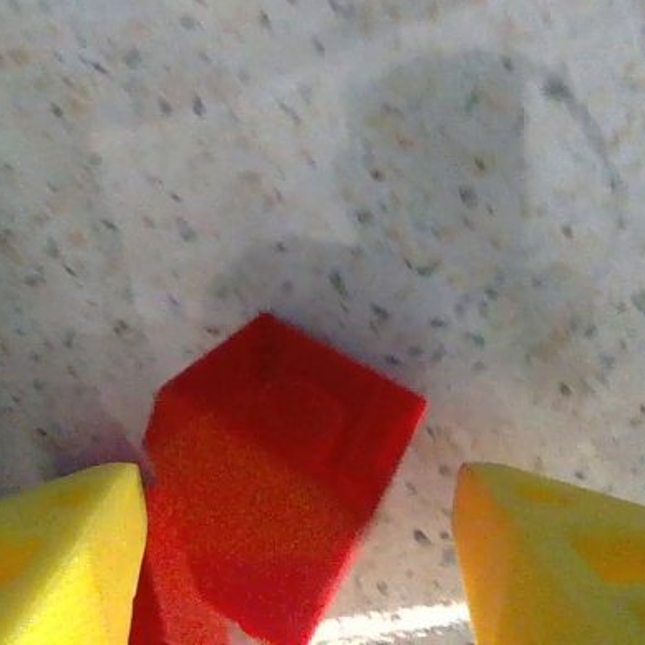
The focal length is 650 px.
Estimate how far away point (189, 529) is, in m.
0.092
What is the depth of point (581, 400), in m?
0.105
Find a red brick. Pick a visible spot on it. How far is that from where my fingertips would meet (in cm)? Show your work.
Where the fingertips would meet: pixel (297, 494), depth ≈ 9.3 cm
Red brick: pixel (276, 488), depth ≈ 8.5 cm
Forward = object depth − fingertip depth = 8.5 − 9.3 = -0.8 cm
Right of the fingertips ≈ -0.3 cm
Down from the fingertips ≈ -0.4 cm
Straight-line distance = √(forward² + right² + down²) = √((-0.8)² + (-0.3)² + (-0.4)²) = 0.9 cm
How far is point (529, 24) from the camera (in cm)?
9.6
